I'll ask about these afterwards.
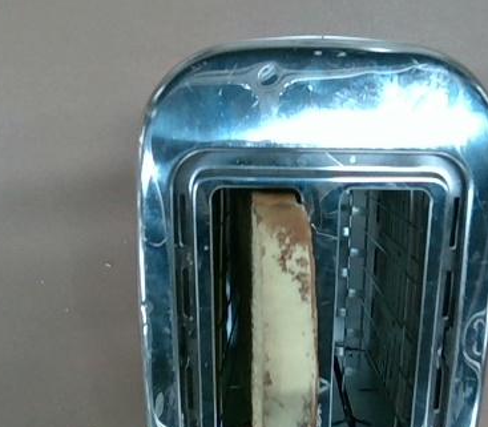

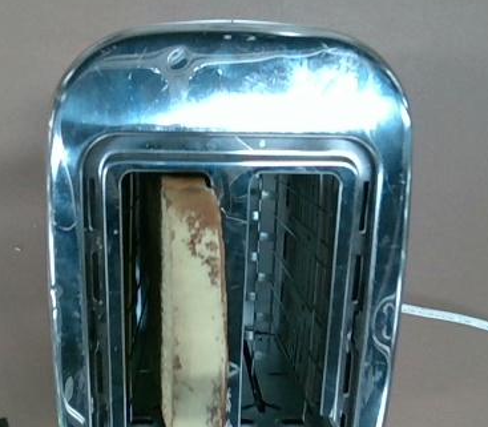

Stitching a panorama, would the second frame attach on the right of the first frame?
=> yes
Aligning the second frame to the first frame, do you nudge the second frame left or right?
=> right
